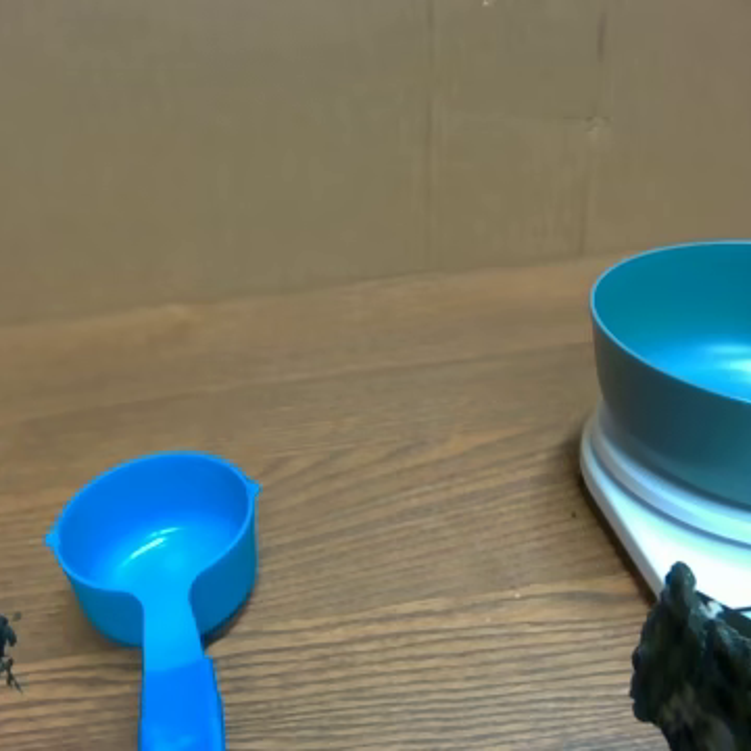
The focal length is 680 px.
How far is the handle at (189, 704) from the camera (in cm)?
21.8
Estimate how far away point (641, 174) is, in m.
0.601
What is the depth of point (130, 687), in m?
0.275
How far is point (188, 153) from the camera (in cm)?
54.9
